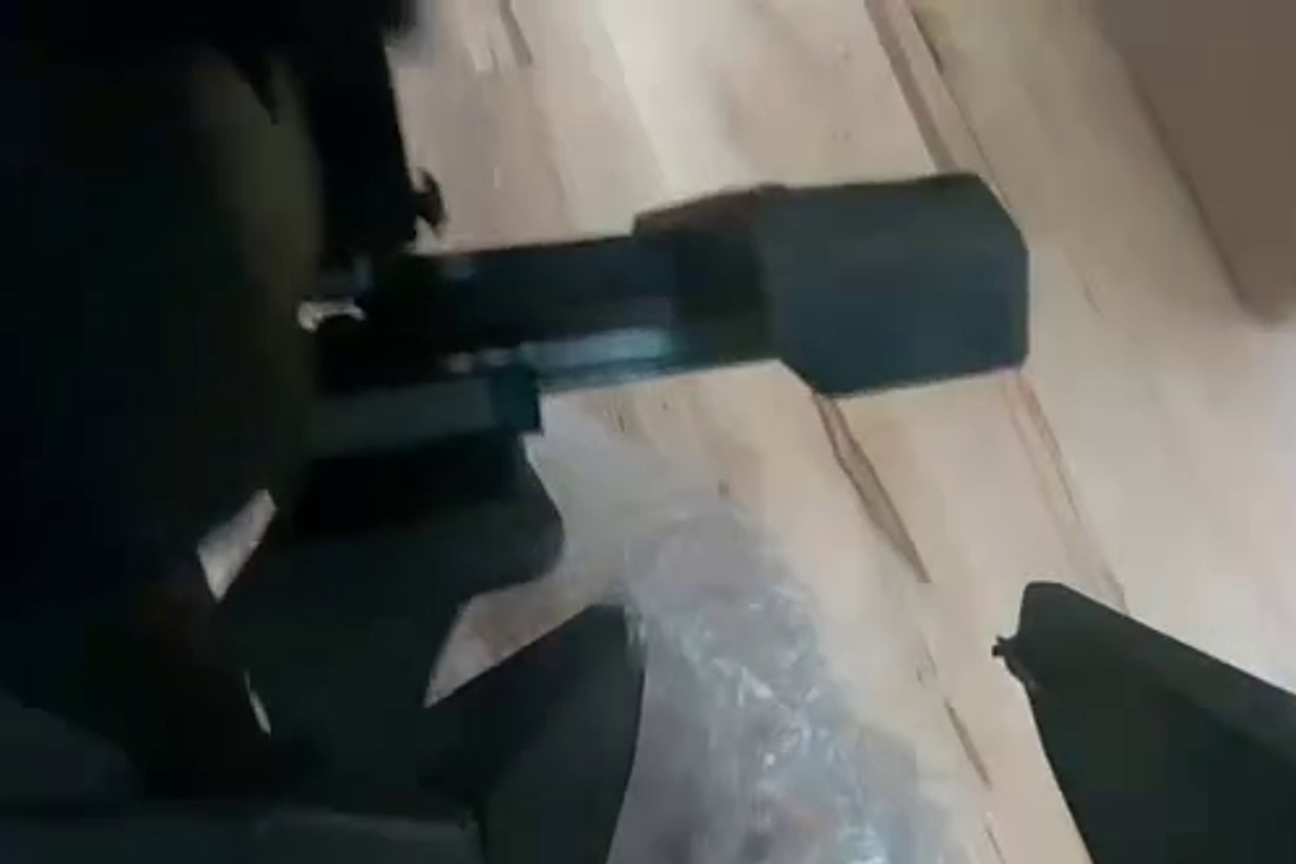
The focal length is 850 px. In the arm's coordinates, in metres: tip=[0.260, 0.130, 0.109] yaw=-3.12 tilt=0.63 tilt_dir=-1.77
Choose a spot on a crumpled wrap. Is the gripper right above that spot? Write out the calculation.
Crumpled wrap: pixel (761, 716)
Where the gripper would land: (717, 656)
Error right in the picture ≈ 0.012 m
Error up in the picture ≈ -0.016 m
Picture right, in the arm's axes = (cos(yaw), sin(yaw)) = (cos(-3.12), sin(-3.12)) = (-1.000, -0.022)
Picture up, in the arm's axes = (-sin(yaw), cos(yaw)) = (0.022, -1.000)
Move = error right * picture right + error up * picture up = 0.012 * (-1.000, -0.022) + (-0.016) * (0.022, -1.000) = (-0.012, 0.016) m
New position = tip + move = (0.260, 0.130) + (-0.012, 0.016) = (0.248, 0.146) m
Length of the move = sqrt((-0.012)^2 + 0.016^2) = 0.02000 m
Lined up (within 0.02 m)? 0.02000 >= 0.02, so no
